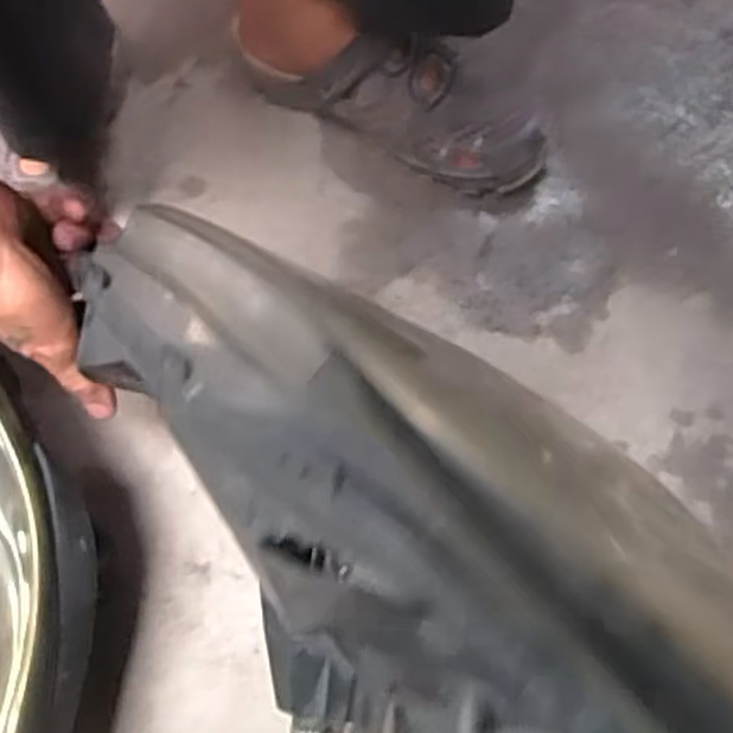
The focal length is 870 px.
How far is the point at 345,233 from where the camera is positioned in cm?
65.2

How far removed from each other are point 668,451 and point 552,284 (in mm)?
141

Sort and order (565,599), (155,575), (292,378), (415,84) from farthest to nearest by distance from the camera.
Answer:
(415,84), (155,575), (292,378), (565,599)

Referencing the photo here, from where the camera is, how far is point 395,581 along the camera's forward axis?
30.5cm

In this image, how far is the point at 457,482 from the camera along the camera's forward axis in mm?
311

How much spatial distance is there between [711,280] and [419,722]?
15.51 inches

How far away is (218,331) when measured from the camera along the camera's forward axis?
0.376 m

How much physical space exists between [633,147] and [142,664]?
508 mm

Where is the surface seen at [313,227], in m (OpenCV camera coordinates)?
(-0.039, -0.104, 0.658)

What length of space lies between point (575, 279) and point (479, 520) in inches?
13.78

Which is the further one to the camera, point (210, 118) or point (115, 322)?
point (210, 118)

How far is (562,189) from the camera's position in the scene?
650 mm

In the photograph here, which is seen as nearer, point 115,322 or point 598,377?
point 115,322

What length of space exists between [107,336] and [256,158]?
295 mm

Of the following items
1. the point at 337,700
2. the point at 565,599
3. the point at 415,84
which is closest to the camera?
the point at 565,599

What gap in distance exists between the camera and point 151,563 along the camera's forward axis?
21.65 inches

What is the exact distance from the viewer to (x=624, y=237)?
0.631 m

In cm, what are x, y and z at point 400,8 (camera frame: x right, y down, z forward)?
(2.2, -23.3, 58.1)

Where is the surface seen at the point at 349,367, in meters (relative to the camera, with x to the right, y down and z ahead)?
(-0.006, 0.000, 0.328)

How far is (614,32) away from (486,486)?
1.759 feet

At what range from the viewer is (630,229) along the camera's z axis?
632mm

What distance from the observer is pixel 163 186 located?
0.669 m
